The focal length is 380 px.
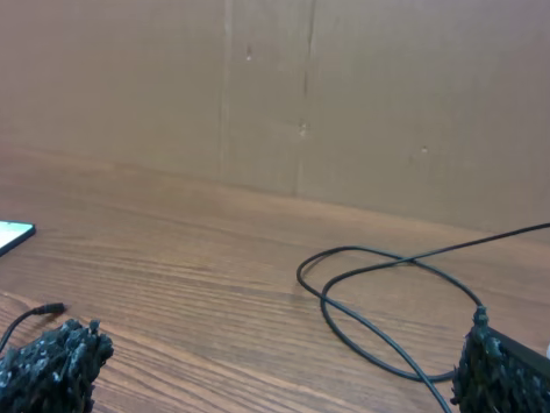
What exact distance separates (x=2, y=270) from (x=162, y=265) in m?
0.174

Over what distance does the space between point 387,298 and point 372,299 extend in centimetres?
1.8

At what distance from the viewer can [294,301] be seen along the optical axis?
1.326 feet

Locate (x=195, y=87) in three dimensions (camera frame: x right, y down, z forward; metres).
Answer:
(-0.137, -0.206, 0.656)

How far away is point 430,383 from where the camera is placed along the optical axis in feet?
1.004

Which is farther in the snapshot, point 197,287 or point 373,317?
point 197,287

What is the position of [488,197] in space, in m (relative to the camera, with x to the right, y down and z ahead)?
(0.325, -0.014, 0.564)

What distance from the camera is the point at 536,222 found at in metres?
0.555

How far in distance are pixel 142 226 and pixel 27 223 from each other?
0.515ft

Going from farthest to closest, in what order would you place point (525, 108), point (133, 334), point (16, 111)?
point (16, 111) → point (525, 108) → point (133, 334)

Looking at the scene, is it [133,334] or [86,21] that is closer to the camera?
[133,334]

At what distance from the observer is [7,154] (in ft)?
2.585

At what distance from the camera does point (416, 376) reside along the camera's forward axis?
12.60 inches

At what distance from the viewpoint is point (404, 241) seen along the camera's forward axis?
538 mm

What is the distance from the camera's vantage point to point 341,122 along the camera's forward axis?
596mm

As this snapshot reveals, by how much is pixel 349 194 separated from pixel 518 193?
0.822 ft

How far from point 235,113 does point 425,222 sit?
0.363 meters

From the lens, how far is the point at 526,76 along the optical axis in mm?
494

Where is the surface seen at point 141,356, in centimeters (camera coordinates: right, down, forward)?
(-11.5, 13.0, 32.8)

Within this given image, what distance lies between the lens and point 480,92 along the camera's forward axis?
1.699ft

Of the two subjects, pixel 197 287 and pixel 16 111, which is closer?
pixel 197 287

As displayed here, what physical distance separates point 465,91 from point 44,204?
0.646 meters

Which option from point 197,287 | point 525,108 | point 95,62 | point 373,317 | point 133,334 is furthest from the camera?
point 95,62
